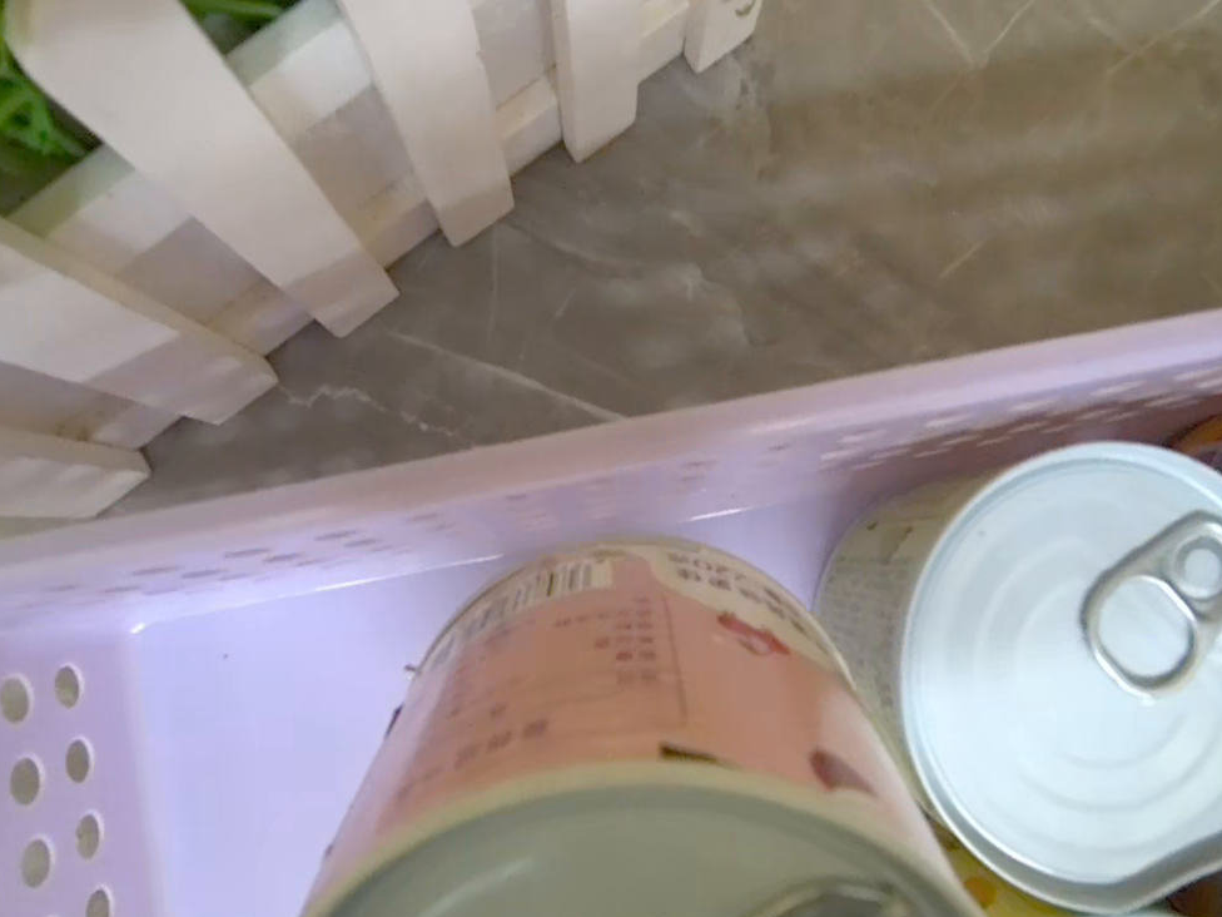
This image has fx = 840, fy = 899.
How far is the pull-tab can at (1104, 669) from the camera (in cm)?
14.0
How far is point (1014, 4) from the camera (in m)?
0.217
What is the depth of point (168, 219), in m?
0.134
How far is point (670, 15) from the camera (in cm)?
18.6
